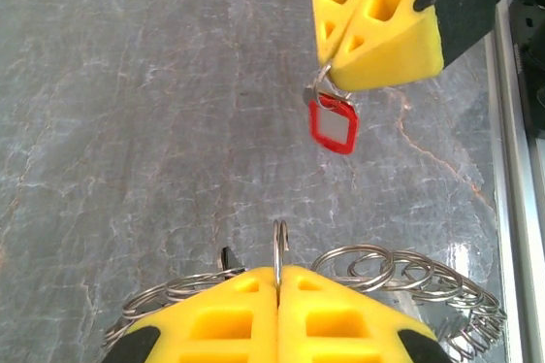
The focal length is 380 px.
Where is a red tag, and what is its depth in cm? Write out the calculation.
Pixel: (334, 124)
Edges: (310, 119), (357, 128)
Size in pixels = sqrt((357 - 310)^2 + (128 - 119)^2) = 48 px
Actual size ≈ 1.9 cm
Depth = focal length * actual size / size in pixels = 380 * 1.9 / 48 = 15.0 cm
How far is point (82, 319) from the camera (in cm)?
25.6
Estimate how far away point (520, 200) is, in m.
0.302
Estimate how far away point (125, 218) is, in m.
0.298
